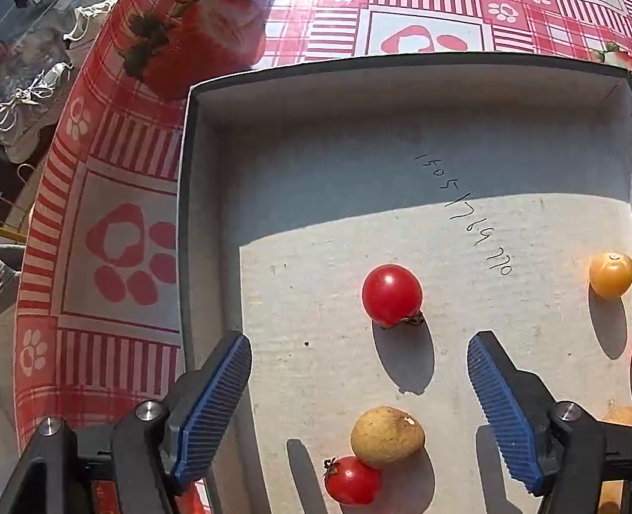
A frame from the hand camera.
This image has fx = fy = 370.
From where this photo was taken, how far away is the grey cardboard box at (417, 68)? 132 millimeters
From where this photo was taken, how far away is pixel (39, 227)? 113 millimeters
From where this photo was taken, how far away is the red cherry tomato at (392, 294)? 128 millimeters
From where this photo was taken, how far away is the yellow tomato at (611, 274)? 120 millimeters
